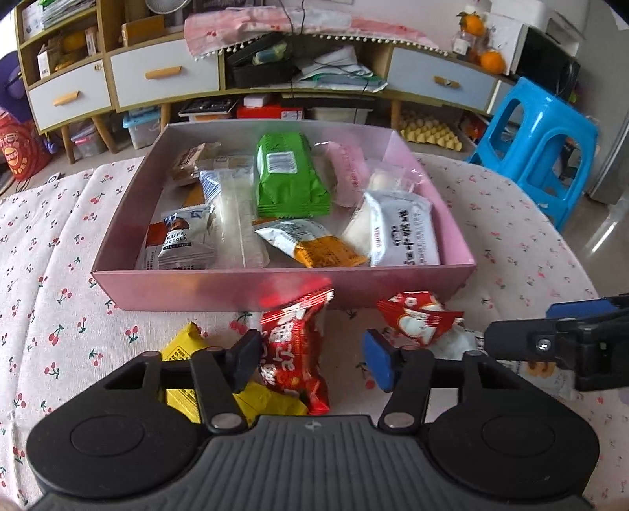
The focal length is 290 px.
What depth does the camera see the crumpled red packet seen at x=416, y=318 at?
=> 15.5 cm
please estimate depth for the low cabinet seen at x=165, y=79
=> 69.4 cm
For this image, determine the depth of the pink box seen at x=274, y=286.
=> 16.7 cm
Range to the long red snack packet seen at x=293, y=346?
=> 14.6 cm
